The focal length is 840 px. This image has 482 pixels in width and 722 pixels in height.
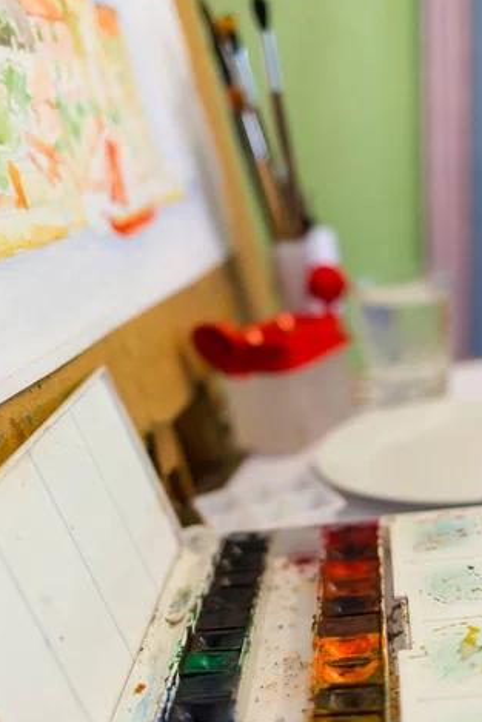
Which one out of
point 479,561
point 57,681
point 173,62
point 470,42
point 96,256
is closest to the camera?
point 57,681

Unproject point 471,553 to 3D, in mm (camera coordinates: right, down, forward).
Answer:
(134, 112, 483)

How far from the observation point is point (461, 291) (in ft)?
3.96

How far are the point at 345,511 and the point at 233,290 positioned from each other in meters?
0.36

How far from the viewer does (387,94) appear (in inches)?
44.7

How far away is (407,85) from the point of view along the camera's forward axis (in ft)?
3.72

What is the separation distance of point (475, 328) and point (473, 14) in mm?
422

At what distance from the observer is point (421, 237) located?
1195mm

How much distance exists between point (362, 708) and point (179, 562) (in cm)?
20

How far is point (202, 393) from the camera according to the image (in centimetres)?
81

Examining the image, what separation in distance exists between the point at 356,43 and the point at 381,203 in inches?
8.3

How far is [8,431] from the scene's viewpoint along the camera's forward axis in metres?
0.49

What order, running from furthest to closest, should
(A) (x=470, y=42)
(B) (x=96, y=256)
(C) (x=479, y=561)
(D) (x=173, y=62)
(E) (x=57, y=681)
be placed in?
(A) (x=470, y=42), (D) (x=173, y=62), (B) (x=96, y=256), (C) (x=479, y=561), (E) (x=57, y=681)

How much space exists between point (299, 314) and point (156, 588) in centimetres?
41

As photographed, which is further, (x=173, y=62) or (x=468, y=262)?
(x=468, y=262)

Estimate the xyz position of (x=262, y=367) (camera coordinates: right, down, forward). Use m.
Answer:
(0.02, 0.01, 0.76)

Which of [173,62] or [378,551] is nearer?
[378,551]

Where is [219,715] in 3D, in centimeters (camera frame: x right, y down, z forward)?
(-1, 17, 41)

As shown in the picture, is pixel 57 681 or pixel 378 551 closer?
pixel 57 681

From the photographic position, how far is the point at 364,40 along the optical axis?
1.11 metres

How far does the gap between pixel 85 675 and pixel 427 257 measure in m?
0.91

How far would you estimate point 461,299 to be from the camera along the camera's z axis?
1.21m

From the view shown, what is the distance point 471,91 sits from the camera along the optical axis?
3.68 ft
